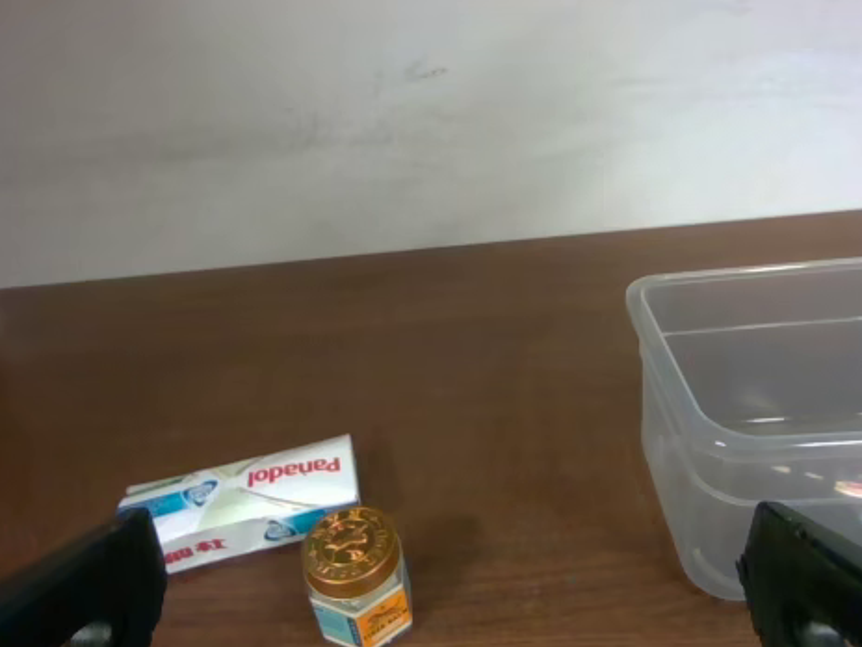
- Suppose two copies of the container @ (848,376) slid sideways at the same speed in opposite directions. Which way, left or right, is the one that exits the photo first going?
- Right
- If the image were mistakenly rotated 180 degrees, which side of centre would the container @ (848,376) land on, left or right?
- Left
